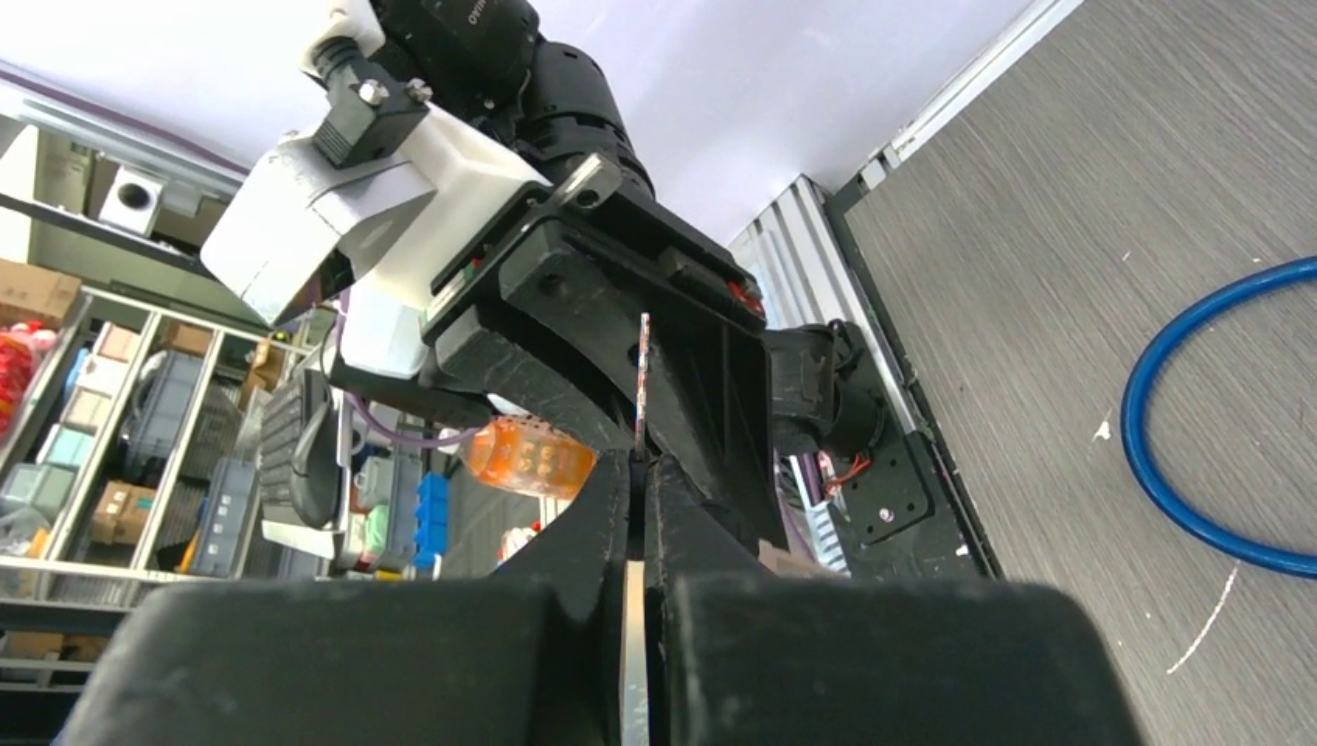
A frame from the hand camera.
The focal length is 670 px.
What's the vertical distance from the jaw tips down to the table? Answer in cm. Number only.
39.2
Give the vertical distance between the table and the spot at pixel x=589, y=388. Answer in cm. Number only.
38.3
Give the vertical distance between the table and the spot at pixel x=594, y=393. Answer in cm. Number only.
38.1
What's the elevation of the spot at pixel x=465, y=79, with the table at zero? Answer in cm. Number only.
43.4
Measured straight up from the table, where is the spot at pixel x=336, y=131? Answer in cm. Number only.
46.6
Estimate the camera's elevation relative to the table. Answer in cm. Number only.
47.4
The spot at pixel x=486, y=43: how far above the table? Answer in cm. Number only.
43.3
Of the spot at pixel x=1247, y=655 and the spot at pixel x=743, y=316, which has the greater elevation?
spot at pixel x=743, y=316
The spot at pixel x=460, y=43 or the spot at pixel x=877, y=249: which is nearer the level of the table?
spot at pixel x=877, y=249
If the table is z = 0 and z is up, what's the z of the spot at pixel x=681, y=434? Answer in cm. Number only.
35.8
